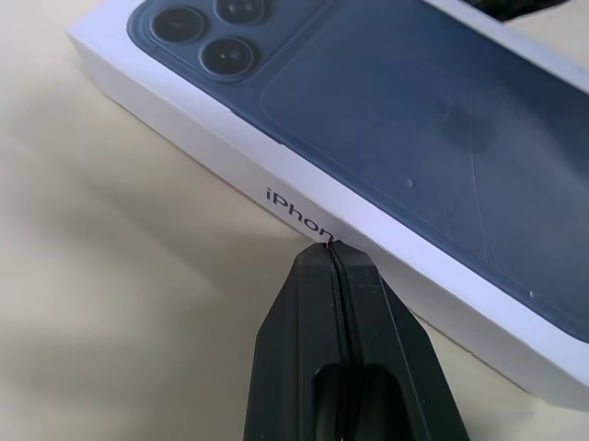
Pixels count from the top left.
### Give me the depth of the spot at 363,403.
about 2.4 inches

### Find the printed lettering and give the pixel.
296,207

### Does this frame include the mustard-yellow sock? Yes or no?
no

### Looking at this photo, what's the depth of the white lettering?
can't see any white lettering

